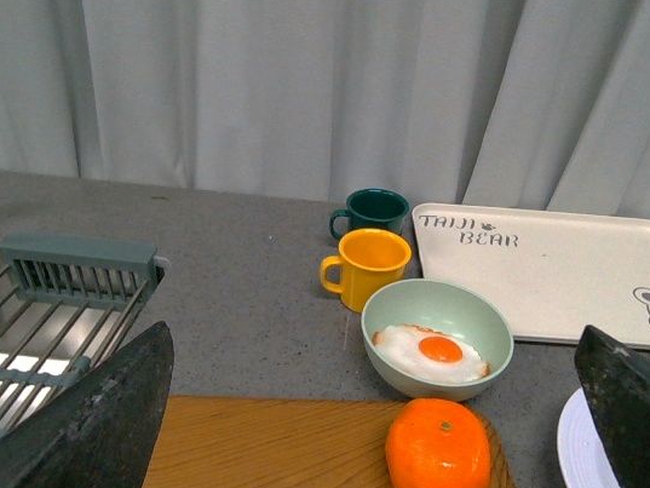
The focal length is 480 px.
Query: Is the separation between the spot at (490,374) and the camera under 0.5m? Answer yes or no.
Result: Yes.
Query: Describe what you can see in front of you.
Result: A green bowl holding a fried egg sits in the middle, with a yellow mug and a dark green mug behind it and an orange on a wooden board in front. To the right are a cream tray with lettering and part of a white plate, and on the left is a rack with metal bars and grey-green ends. A pale grey curtain hangs behind everything, and your dark gripper fingers show at the lower left and right edges.
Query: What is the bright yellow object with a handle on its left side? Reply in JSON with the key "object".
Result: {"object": "mug"}
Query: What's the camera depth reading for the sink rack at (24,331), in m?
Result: 0.573m.
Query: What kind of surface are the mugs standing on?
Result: A dark grey tabletop
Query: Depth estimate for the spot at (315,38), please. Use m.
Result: 0.609m.
